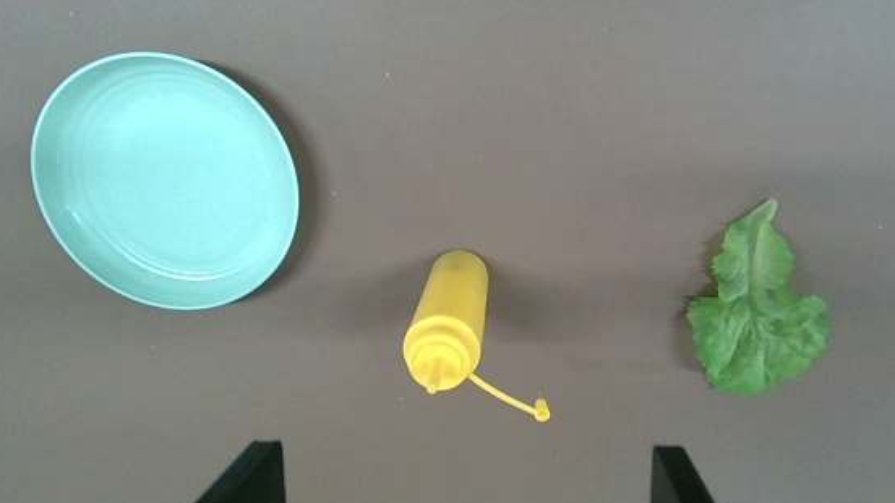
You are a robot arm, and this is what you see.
Supposing the image were spun a quarter turn twice, would the yellow squeeze bottle at column 443, row 338 lie to the right or left of the leaf at column 761, row 333?
right
If the left half of the photo were blacked out, could you still see the leaf at column 761, row 333?
yes
To drop the mint green plate at column 166, row 180 out of the shot soonest, which way should the camera pan, right or left?
right
